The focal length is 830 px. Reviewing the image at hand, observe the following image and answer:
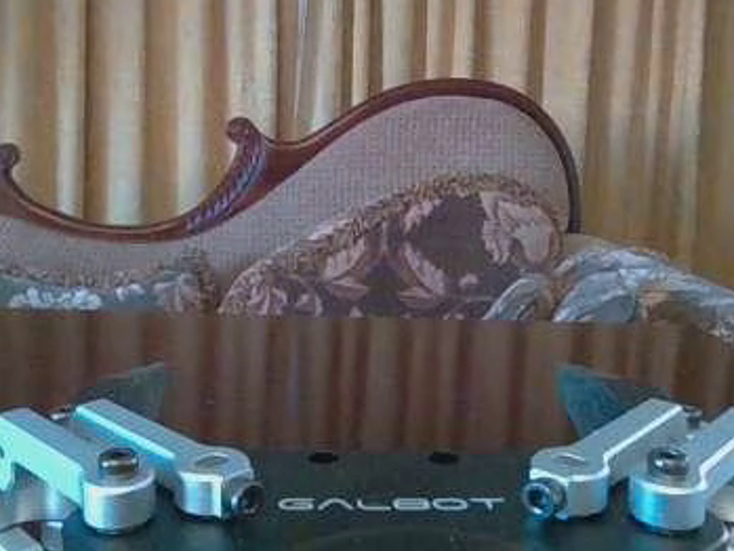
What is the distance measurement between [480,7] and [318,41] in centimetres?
50.4

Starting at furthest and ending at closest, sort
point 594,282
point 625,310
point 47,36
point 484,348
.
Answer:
point 47,36 → point 594,282 → point 625,310 → point 484,348

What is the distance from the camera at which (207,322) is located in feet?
2.39

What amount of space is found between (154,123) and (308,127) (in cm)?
45.7

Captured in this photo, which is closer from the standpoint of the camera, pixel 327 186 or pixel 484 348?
pixel 484 348

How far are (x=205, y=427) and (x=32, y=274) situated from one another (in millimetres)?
1351

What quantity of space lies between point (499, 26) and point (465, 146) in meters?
0.74

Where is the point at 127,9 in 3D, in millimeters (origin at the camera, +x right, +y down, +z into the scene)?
(-695, -772, 2288)

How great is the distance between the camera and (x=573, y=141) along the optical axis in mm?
2494

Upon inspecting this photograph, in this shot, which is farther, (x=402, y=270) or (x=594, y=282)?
(x=402, y=270)

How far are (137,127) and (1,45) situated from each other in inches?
18.12

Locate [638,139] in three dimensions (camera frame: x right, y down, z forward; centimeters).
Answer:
(83.8, -42.3, 255.7)

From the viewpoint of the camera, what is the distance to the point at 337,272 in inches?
66.61

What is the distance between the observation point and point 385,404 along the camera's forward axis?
0.57 meters

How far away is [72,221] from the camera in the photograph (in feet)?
6.29

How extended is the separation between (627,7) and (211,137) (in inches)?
51.75

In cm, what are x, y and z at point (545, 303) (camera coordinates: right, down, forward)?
(29.8, 4.5, 140.4)

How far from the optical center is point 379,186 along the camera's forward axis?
73.18 inches

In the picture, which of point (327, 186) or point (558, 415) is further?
point (327, 186)

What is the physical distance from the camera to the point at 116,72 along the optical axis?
7.631ft

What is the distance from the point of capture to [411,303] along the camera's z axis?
65.45 inches

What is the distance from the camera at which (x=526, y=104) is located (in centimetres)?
194.4

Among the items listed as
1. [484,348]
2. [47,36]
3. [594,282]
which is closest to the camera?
[484,348]
